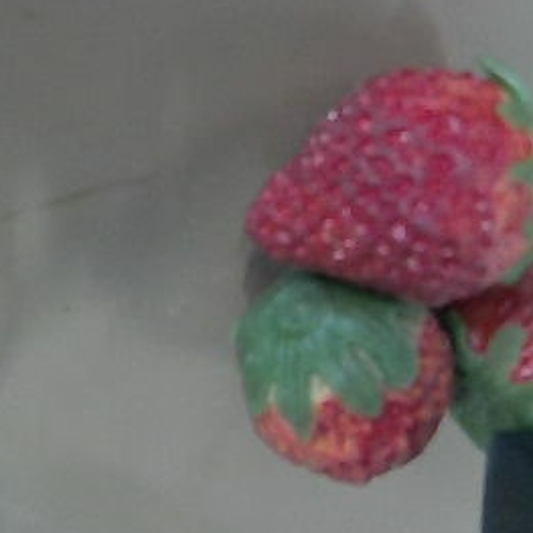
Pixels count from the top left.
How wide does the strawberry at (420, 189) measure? 0.034 meters.
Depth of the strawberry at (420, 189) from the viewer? 0.117 meters.
